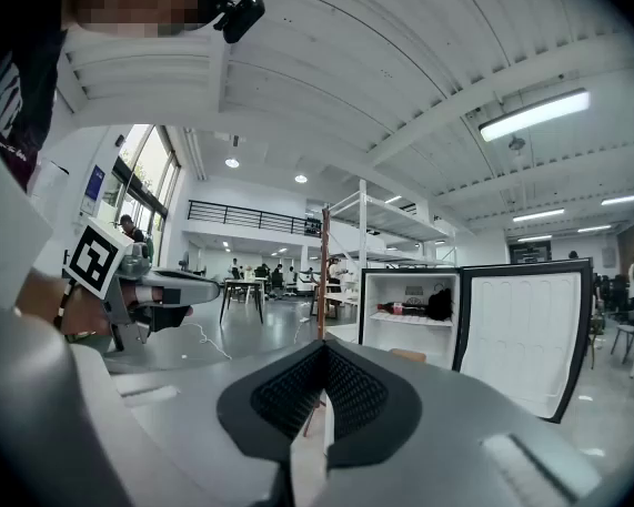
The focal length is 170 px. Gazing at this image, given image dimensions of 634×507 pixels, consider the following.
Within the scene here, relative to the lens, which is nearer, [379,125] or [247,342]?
[379,125]

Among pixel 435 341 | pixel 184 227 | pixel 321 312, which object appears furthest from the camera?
pixel 184 227

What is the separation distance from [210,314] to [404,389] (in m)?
3.79

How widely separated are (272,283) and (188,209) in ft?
15.17

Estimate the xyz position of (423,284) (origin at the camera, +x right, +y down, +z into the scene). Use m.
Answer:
(0.527, 0.153, 0.728)

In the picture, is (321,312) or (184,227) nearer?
(321,312)

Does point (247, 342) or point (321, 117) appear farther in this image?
point (247, 342)

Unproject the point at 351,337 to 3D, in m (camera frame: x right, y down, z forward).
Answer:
(0.303, 0.760, 1.381)

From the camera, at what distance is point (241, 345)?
1.83m

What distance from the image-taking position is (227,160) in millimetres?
4934

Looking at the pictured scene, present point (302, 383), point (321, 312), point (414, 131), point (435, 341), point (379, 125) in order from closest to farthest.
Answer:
point (302, 383), point (435, 341), point (321, 312), point (414, 131), point (379, 125)

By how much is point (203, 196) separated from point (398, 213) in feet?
24.10

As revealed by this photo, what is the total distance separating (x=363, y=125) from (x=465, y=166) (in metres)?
1.77

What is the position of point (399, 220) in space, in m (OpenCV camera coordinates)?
(0.913, -0.379, 1.728)

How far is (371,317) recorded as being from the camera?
70.5 cm

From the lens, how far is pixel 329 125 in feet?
5.66

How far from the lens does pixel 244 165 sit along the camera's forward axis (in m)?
5.33

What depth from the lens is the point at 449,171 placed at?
2101 millimetres

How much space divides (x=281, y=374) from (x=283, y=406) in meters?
0.02

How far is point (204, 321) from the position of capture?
250.4 centimetres

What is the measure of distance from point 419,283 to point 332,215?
122.8cm

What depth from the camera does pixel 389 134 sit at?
5.641 feet

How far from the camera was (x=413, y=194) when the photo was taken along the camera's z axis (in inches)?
103.12
